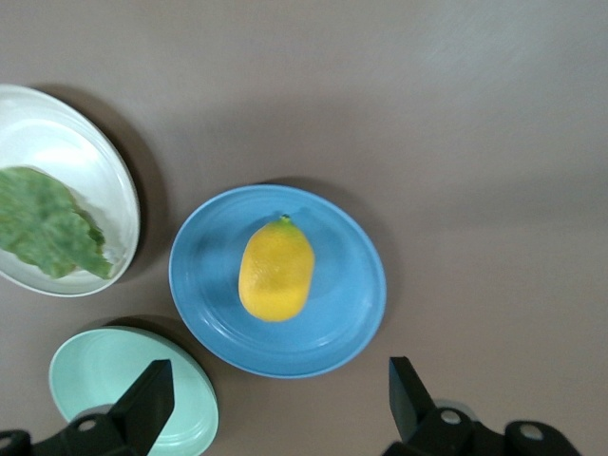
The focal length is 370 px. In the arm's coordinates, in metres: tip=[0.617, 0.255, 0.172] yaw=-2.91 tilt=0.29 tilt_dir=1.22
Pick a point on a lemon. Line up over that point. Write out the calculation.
Lemon: pixel (277, 270)
Spot straight below the gripper: (324, 227)
Error right in the image ~ -0.029 m
Error up in the image ~ -0.016 m
Image right, in the arm's axes = (cos(yaw), sin(yaw)) = (cos(-2.91), sin(-2.91)) = (-0.973, -0.230)
Image up, in the arm's axes = (-sin(yaw), cos(yaw)) = (0.230, -0.973)
Move = error right * image right + error up * image up = -0.029 * (-0.973, -0.230) + (-0.016) * (0.230, -0.973) = (0.025, 0.022) m
Target = tip + move = (0.617, 0.255) + (0.025, 0.022) = (0.642, 0.277) m
Length of the move = sqrt(0.025**2 + 0.022**2) = 0.033 m
Lined up to begin with (within 0.02 m)? 0.033 >= 0.02, so no
